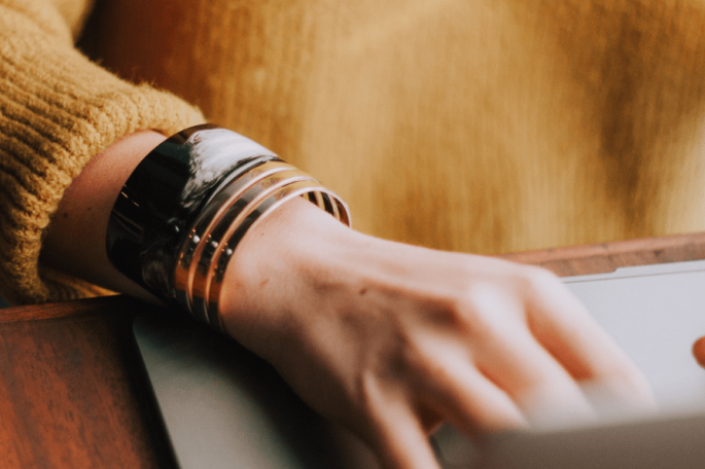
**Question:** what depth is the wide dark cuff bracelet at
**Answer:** roughly 387 mm

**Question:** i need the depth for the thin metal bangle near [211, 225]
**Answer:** roughly 386 mm

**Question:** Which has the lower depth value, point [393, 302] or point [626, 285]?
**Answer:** point [393, 302]

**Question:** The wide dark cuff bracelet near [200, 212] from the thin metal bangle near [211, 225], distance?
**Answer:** roughly 6 mm

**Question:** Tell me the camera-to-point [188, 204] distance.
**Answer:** roughly 389 mm

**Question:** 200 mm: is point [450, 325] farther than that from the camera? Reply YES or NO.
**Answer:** YES

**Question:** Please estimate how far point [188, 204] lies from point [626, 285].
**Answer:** roughly 175 mm

